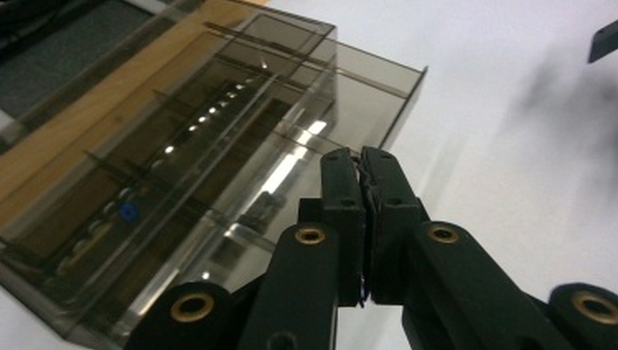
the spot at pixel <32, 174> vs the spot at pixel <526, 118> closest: The spot at pixel <32, 174>.
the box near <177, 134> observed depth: 30.0 cm.
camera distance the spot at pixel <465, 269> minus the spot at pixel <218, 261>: -18.9 cm.
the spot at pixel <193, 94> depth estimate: 31.5 cm.
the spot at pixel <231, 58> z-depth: 32.3 cm.
